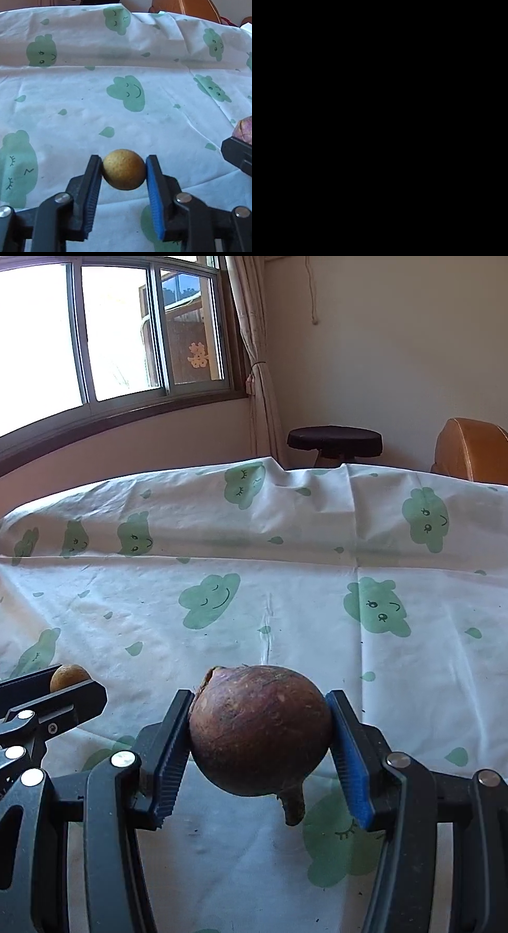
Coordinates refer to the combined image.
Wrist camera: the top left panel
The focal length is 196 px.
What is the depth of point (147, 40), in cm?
27.5
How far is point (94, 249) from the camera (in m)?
0.10
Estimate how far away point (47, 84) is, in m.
0.22
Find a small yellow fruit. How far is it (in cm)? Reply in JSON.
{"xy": [124, 169], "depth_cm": 10.6}
